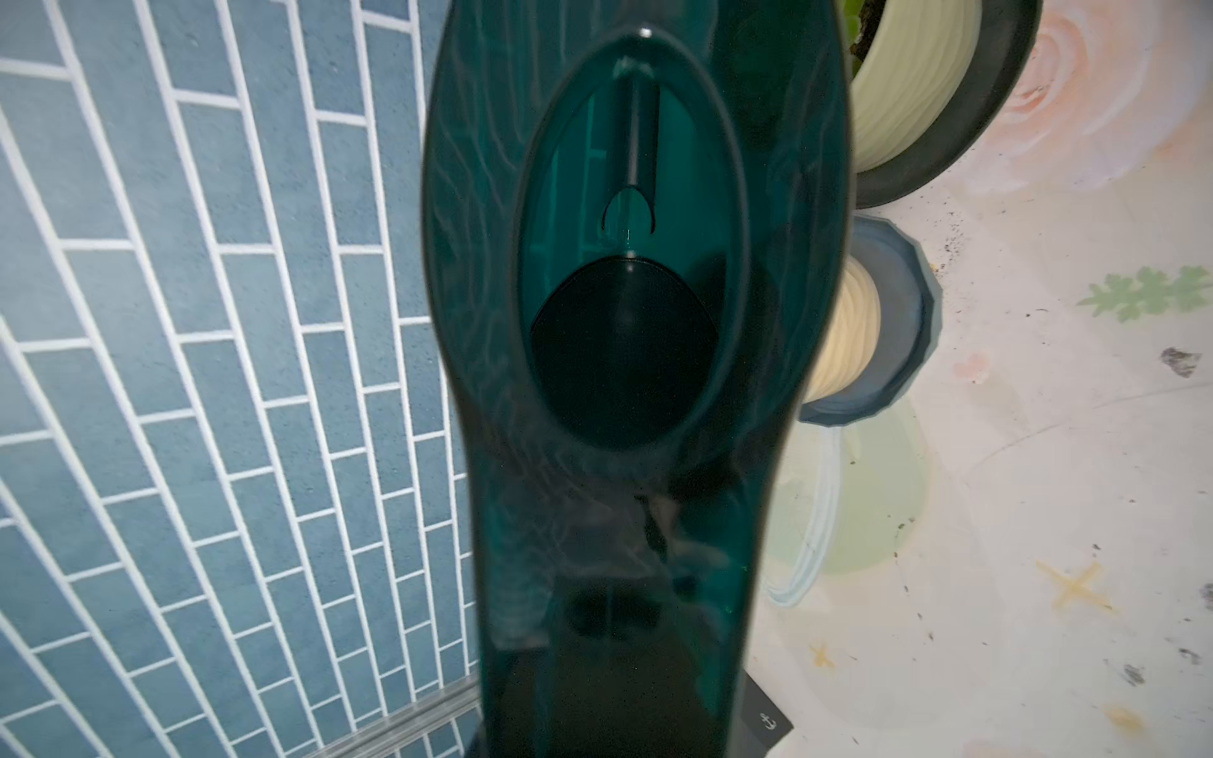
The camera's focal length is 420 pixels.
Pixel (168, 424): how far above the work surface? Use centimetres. 43.2cm
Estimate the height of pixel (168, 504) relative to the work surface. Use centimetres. 45.3cm
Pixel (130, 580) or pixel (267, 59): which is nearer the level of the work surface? pixel (267, 59)
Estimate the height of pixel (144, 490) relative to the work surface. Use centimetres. 46.3cm
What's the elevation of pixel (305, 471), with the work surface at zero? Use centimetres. 35.0cm
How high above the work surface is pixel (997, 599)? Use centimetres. 0.0cm
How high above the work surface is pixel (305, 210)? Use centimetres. 30.6cm
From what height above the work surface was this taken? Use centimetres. 31.8cm
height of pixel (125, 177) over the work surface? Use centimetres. 40.2cm
